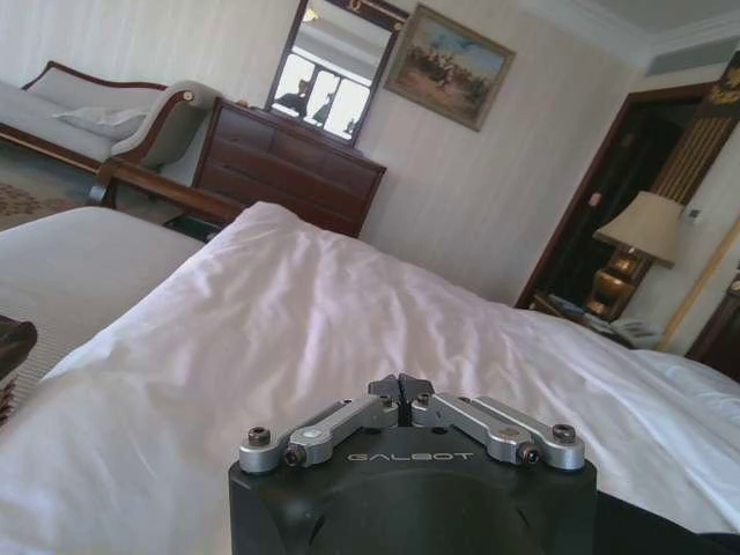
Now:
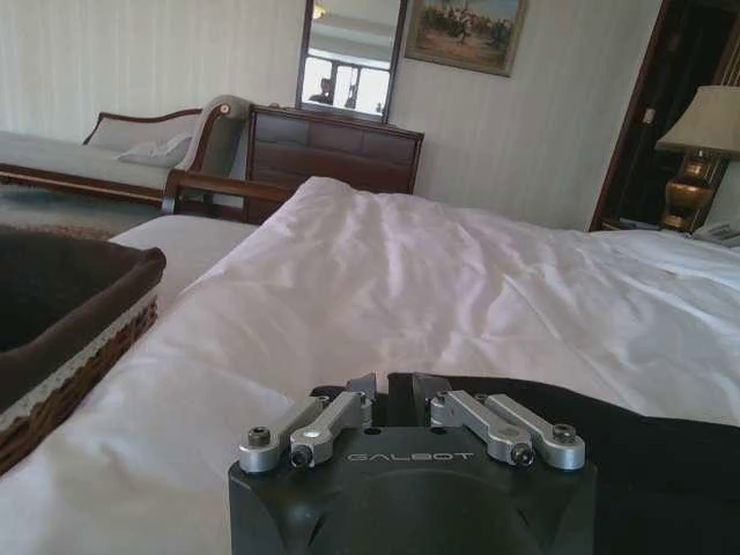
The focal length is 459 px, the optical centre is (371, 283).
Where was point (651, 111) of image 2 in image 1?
[598, 195]
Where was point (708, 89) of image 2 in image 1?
[647, 195]
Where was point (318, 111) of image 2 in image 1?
[287, 119]
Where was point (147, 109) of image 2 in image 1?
[105, 70]
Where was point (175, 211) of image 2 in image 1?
[103, 200]
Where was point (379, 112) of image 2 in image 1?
[349, 134]
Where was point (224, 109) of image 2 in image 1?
[188, 96]
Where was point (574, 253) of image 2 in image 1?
[497, 341]
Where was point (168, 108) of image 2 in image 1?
[128, 75]
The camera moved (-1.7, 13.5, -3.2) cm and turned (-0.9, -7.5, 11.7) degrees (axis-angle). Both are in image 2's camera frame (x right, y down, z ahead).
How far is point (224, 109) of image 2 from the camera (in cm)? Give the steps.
Match in image 1: (188, 96)
Lens distortion: small
Corrected for the turn = (188, 96) rotated by (0.9, 7.5, -11.7) degrees = (221, 130)
Parallax in y = 130 − 109 = 21 px
Pixels from centre = 130 − 283 = -153 px
Depth = (focal length × move down − pixels from centre × move ahead) ÷ parallax = (459 × 13.5 − (-153) × (-3.2)) ÷ 21 = (6196.5 − 489.6) ÷ 21 = 5706.9 ÷ 21 = 271.8 cm
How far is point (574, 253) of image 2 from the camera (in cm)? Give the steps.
Match in image 1: (497, 341)
Lens distortion: small
Corrected for the turn = (497, 341) rotated by (0.9, 7.5, -11.7) degrees = (573, 302)
Parallax in y = 302 − 253 = 49 px
Pixels from centre = 302 − 283 = 19 px
Depth = (focal length × move down − pixels from centre × move ahead) ÷ parallax = (459 × 13.5 − 19 × (-3.2)) ÷ 49 = (6196.5 − (-60.8)) ÷ 49 = 6257.3 ÷ 49 = 127.7 cm
